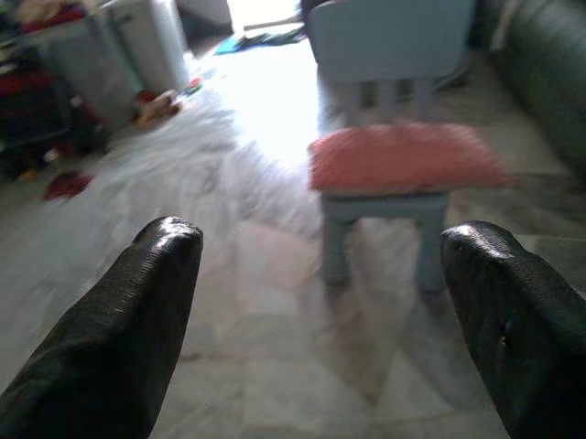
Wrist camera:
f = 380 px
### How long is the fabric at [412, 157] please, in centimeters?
about 40.4 cm

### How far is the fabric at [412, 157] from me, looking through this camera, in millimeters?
about 843 mm

